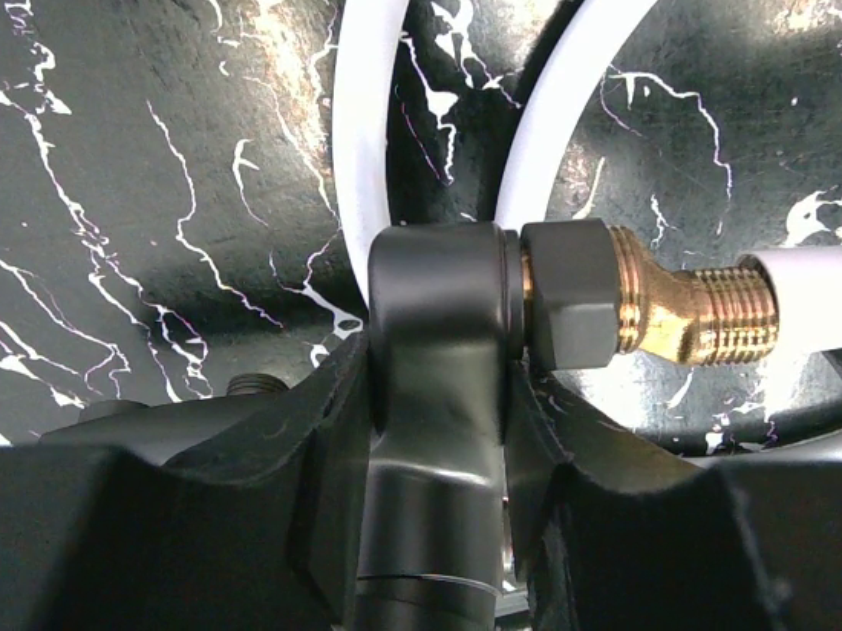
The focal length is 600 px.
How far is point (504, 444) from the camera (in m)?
0.133
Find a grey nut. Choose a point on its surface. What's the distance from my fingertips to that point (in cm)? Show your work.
Where the fingertips would meet: at (436, 346), depth ≈ 14.9 cm
Grey nut: at (573, 255), depth ≈ 10.6 cm
Ahead = object depth - fingertip depth = 10.6 - 14.9 = -4.3 cm
Right of the fingertips ≈ 2.5 cm
Down from the fingertips ≈ -2.2 cm
Total distance = √(ahead² + right² + down²) = √((-4.3)² + 2.5² + (-2.2)²) = 5.4 cm
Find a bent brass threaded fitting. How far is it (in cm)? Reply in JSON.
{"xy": [712, 316], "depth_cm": 11.3}
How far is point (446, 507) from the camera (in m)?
0.127
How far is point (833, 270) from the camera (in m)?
0.114
